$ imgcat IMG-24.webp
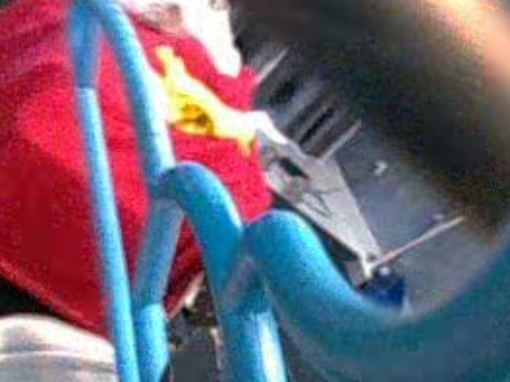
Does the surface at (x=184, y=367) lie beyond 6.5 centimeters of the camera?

Yes.

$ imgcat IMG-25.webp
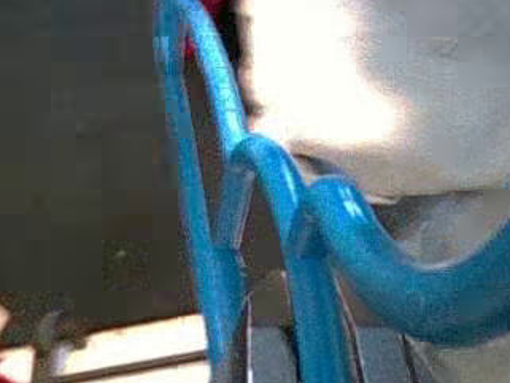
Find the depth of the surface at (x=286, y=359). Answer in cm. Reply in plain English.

About 7.6 centimeters.

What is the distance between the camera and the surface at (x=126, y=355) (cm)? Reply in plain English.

About 92.0 centimeters.

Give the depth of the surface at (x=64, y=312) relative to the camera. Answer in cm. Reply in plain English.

Estimated at 98.2 centimeters.

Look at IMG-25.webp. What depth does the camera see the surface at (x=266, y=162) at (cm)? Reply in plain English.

Close to 9.3 centimeters.

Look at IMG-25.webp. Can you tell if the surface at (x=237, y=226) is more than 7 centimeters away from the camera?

Yes.

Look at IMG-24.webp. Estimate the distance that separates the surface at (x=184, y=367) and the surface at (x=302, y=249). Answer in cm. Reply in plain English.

About 2.3 centimeters.

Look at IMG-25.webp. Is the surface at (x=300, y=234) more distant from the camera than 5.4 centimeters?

Yes.

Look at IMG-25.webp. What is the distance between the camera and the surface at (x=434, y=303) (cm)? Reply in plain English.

Roughly 5.6 centimeters from the viewpoint.

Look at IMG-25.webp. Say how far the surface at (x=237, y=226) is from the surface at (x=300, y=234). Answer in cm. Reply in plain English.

It's about 5.9 centimeters.

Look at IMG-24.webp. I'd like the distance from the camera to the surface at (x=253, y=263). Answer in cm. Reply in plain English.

That's 7.2 centimeters.

